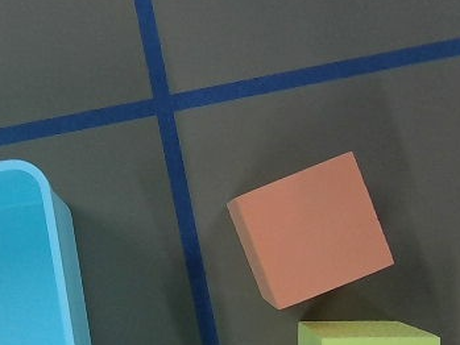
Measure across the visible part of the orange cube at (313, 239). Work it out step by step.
Physical span ≈ 6.1 cm
Endpoints: (288, 175), (333, 289)
Span in the image = √((333 - 288)² + (289 - 175)²) = 123 px
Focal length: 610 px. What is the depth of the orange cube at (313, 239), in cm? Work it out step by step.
Distance = focal length · physical span / span in the image = 610 · 6.1 / 123 = 30.3 cm
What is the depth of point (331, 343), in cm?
31.1
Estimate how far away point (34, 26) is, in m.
0.358
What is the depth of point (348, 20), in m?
0.359
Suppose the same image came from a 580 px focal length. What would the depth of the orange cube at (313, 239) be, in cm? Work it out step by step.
Distance = focal length · physical span / span in the image = 580 · 6.1 / 123 = 28.8 cm
